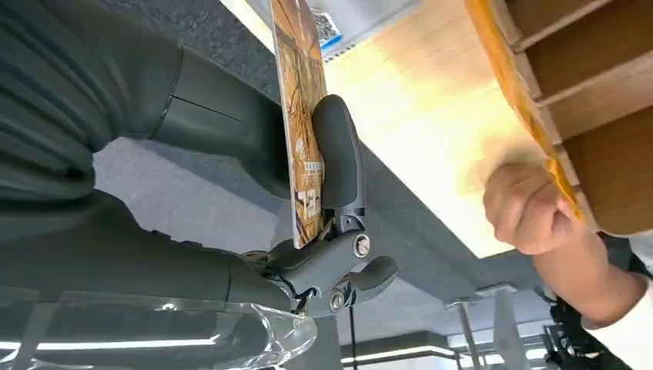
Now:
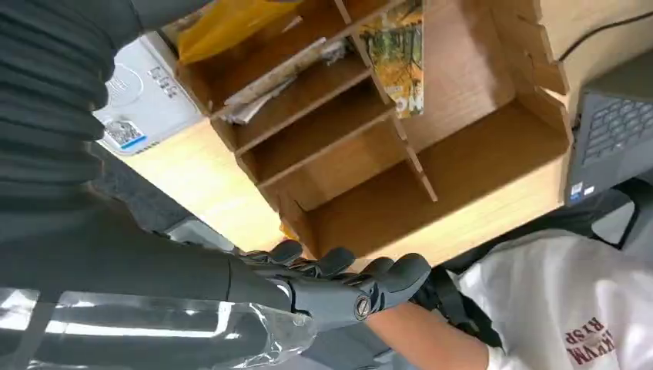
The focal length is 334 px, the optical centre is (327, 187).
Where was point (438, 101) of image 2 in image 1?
out of view
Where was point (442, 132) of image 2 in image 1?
out of view
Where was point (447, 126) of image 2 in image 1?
out of view
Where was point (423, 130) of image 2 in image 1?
out of view
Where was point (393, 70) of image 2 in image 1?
out of view
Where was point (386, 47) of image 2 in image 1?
out of view
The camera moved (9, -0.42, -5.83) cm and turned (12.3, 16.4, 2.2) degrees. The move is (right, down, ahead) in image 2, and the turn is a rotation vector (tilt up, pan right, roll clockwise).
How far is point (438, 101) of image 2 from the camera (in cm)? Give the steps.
Same point in image 1: out of view, so can't triangulate
Depth by eye ≈ 25.7 cm
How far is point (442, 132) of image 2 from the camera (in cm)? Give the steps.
Same point in image 1: out of view, so can't triangulate
Depth by eye ≈ 26.9 cm
